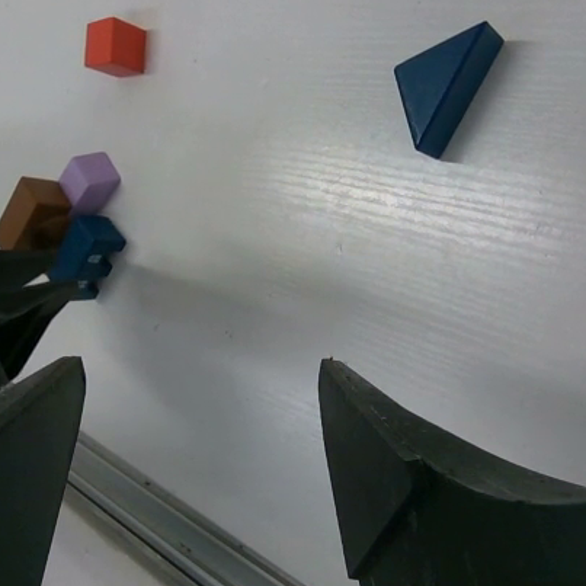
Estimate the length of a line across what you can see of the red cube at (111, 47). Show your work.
True size ≈ 4.2 cm
Opposite edges: (85, 47), (147, 47)
Size in pixels = 147 − 85 = 62 px
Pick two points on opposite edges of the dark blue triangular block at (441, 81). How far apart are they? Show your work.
True size ≈ 3.6 cm
Opposite edges: (405, 61), (473, 98)
Size in pixels = √((473 − 405)² + (98 − 61)²) = 77 px
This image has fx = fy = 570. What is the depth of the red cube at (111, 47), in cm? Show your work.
Distance = focal length × true size / size in pixels = 570 × 4.2 / 62 = 38.6 cm
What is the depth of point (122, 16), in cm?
41.1
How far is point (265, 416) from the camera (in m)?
0.346
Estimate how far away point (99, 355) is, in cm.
44.6
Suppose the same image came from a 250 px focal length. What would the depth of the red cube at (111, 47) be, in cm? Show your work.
Distance = focal length × true size / size in pixels = 250 × 4.2 / 62 = 16.9 cm
